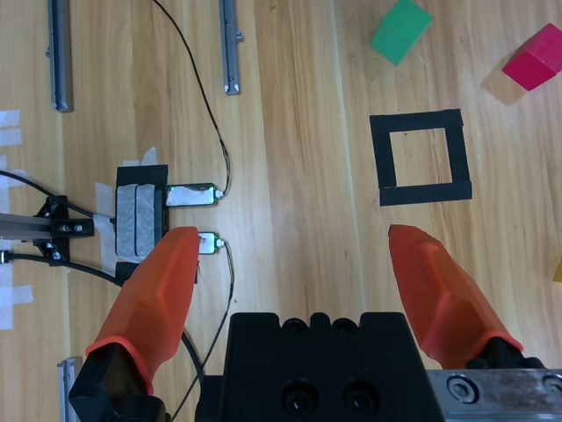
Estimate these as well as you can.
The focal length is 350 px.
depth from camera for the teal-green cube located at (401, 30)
13.7 inches

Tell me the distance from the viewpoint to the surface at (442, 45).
15.4 inches

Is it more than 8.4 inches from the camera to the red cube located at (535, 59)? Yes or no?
Yes

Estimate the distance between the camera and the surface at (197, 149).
15.0 inches

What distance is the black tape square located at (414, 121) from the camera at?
15.1 inches

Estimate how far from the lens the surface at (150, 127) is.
15.0 inches

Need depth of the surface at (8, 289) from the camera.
14.5 inches

